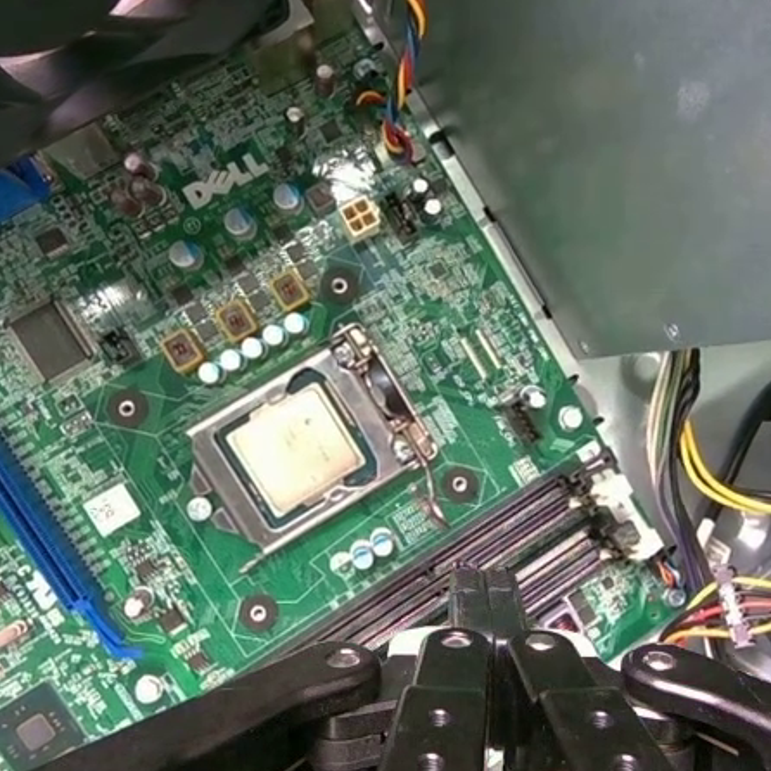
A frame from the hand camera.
> Estimate the camera's range to the green motherboard.
20.7 cm
> Estimate the camera's range to the grey power supply box.
12.4 cm
> Estimate the camera's range to the cpu.
21.0 cm
> Does the cpu have a width larger than 6 cm? (Y/N)
N
